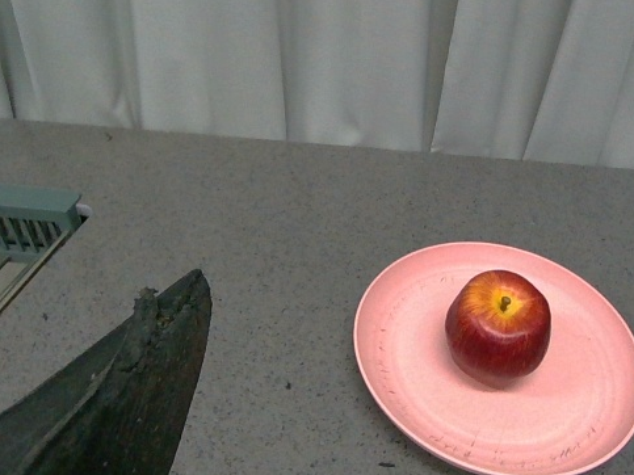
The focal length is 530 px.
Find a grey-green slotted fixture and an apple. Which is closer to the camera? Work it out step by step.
Grey-green slotted fixture: at (8, 230), depth ≈ 60.6 cm
Apple: at (496, 326), depth ≈ 37.2 cm
Comparison: 37.2 < 60.6
Closer to the camera: apple
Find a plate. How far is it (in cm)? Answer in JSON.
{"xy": [586, 407], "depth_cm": 39.3}
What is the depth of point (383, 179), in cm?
66.2
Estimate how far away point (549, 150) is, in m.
0.708
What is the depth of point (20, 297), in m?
0.474
